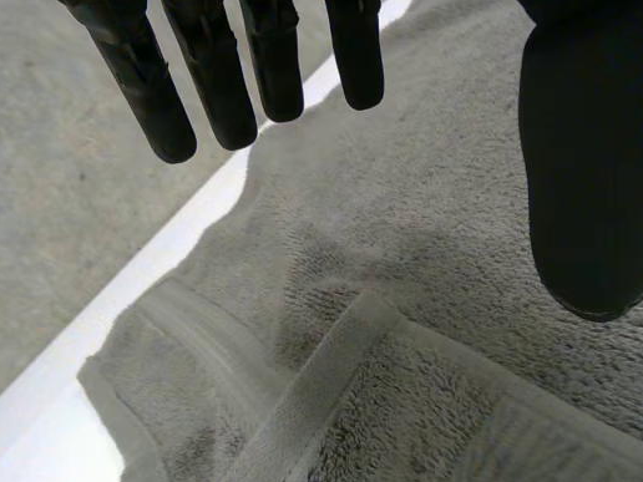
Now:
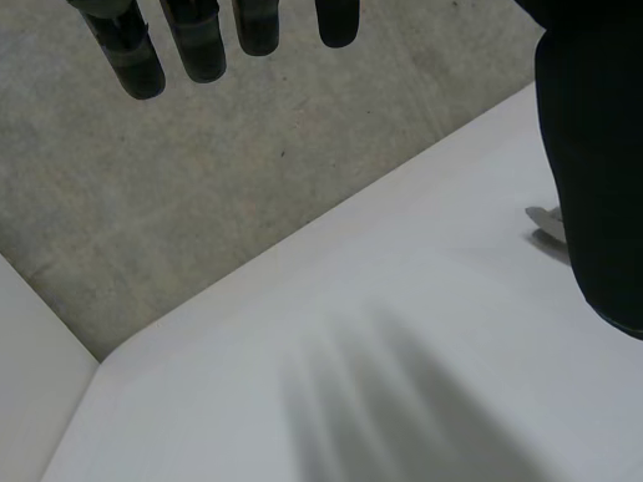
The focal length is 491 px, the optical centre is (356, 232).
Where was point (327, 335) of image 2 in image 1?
[185, 375]
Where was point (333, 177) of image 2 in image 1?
[154, 189]
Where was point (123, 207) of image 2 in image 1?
out of view
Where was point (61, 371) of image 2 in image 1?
out of view
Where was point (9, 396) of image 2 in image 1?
out of view
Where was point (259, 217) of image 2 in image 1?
[74, 259]
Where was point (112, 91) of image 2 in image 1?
out of view
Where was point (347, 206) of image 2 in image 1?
[179, 217]
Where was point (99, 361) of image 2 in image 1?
out of view
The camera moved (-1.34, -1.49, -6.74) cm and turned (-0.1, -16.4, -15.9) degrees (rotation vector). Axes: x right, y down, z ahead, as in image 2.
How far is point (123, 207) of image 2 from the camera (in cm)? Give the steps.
Same point in image 1: out of view, so can't triangulate
Estimated depth ≈ 62.3 cm
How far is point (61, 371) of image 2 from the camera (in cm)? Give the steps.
Same point in image 1: out of view, so can't triangulate
Estimated depth ≈ 56.0 cm
